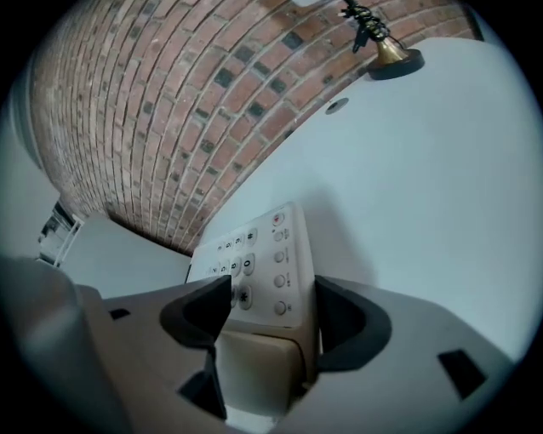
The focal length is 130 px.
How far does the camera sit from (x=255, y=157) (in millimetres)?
377

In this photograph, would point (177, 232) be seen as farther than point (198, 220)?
Yes

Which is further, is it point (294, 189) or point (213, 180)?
point (213, 180)

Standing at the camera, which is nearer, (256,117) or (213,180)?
(256,117)

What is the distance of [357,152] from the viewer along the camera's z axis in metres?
0.133

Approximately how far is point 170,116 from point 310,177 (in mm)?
419

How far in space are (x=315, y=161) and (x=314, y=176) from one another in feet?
0.109

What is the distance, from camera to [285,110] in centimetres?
27.3

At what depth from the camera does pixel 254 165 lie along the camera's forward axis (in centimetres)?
39.6

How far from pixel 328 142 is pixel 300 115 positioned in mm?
178

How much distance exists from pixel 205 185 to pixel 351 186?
47.5 centimetres

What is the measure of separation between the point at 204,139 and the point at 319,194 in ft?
1.205

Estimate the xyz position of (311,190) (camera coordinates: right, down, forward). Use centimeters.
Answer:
(5.6, -3.7, 17.0)

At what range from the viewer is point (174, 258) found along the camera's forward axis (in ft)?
2.412

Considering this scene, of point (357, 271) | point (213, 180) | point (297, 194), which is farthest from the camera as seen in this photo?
point (213, 180)

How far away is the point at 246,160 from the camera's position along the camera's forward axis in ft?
1.254

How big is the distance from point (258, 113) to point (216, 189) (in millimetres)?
305

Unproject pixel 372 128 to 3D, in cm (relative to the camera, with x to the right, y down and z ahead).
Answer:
(13.5, -11.7, 12.3)

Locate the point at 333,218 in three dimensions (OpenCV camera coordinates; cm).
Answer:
(6.6, 0.1, 12.8)

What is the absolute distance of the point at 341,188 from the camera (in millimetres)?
133

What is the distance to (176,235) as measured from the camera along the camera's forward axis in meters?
0.717

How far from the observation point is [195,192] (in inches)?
18.57

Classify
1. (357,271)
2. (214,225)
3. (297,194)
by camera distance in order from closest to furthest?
(357,271)
(297,194)
(214,225)
